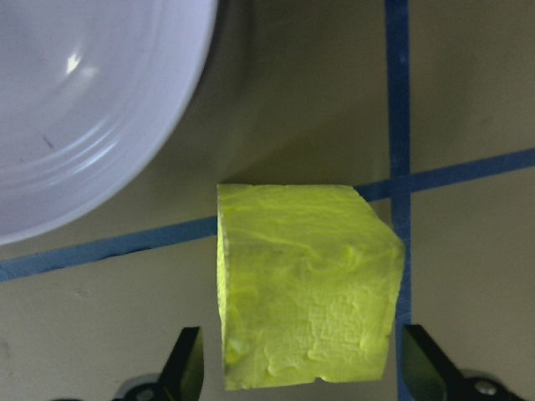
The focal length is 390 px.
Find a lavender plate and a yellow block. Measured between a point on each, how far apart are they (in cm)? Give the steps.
Lavender plate: pixel (93, 109), depth: about 14.6 cm
Yellow block: pixel (305, 288), depth: about 12.8 cm
Offset across the image: about 10.1 cm
Depth offset = 14.6 - 12.8 = 1.8 cm
Total distance = sqrt(offset across the image^2 + depth offset^2) = sqrt(10.1^2 + 1.8^2) = 10.3 cm
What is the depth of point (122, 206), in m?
0.17
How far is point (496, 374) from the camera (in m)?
0.25
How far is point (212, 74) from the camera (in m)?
0.15
